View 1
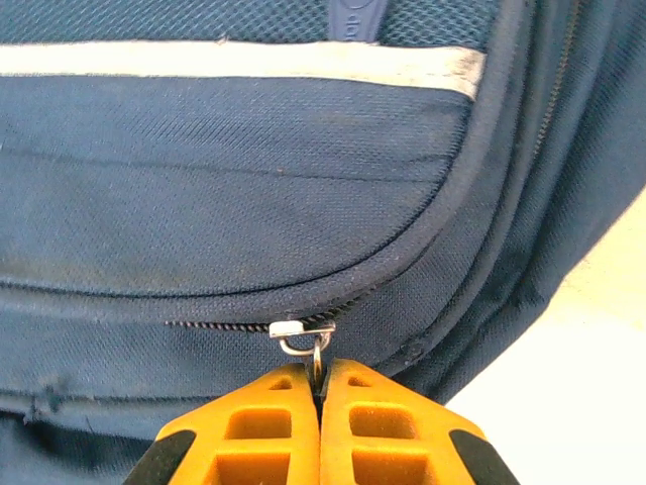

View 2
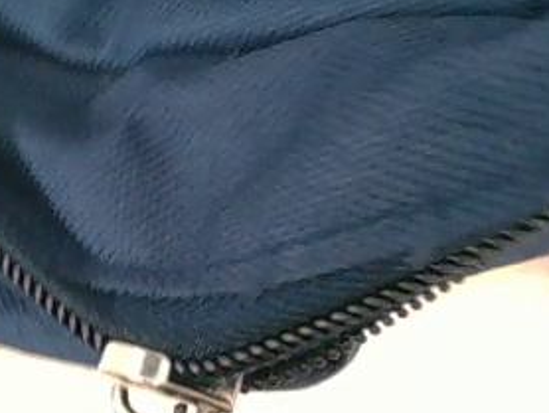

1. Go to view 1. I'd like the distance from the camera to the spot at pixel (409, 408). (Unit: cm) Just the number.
7.0
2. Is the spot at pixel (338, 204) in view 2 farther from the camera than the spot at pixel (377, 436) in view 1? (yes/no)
Yes.
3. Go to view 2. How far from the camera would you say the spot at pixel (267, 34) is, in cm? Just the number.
13.5
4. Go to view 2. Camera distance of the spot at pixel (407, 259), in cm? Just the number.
9.8
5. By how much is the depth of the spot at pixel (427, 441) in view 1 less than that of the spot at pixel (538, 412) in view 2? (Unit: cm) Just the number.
9.5
